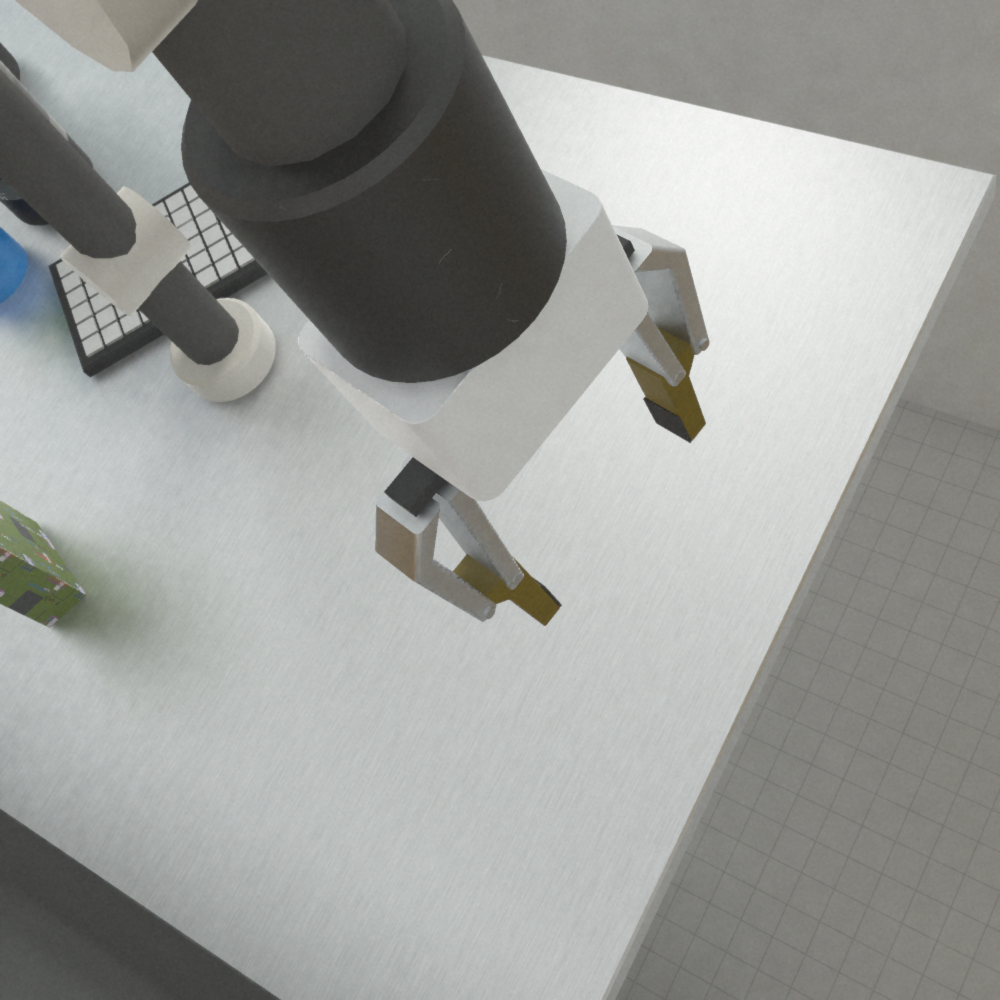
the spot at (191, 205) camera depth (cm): 108.2
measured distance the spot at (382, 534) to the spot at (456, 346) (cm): 9.6
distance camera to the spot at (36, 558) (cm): 93.5
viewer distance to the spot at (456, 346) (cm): 31.0
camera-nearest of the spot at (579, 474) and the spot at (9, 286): spot at (579, 474)
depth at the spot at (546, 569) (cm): 86.9
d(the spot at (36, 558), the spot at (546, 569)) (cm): 38.9
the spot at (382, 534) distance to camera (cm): 38.8
